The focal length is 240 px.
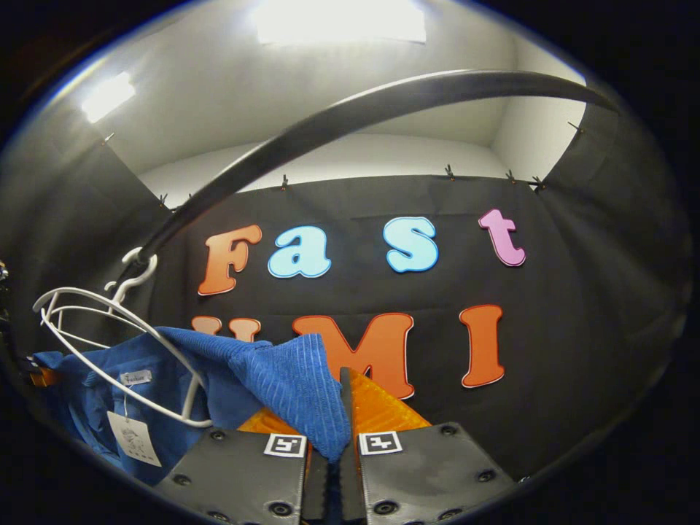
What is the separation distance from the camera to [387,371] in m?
0.643

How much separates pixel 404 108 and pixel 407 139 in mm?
1951

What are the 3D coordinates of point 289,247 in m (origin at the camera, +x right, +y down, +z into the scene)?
(-0.239, -0.069, 0.908)

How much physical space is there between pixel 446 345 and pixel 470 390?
0.654 feet

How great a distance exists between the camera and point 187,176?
4.786ft

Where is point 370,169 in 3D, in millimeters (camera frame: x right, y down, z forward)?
(152, -715, 1470)

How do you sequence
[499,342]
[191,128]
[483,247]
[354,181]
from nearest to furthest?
[499,342], [483,247], [354,181], [191,128]

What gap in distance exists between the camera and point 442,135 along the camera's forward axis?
1795 mm

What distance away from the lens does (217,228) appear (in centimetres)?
101.6

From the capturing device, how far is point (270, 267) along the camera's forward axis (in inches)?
34.51

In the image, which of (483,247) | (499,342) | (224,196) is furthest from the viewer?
(483,247)

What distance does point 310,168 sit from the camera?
1.497 metres

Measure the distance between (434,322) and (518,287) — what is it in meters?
0.369

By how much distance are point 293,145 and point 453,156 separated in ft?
6.339

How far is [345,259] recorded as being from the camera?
849mm

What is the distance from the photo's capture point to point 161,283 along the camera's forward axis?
85.7 cm

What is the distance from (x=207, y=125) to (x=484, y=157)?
2.355 meters

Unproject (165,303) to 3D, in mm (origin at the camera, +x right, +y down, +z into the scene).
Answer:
(-852, 215, 819)

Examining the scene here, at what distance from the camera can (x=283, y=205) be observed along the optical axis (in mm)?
1022

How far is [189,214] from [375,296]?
67.9cm

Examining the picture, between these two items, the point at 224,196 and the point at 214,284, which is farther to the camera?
the point at 214,284

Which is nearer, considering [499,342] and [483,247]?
[499,342]

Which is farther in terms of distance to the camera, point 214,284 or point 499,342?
point 214,284
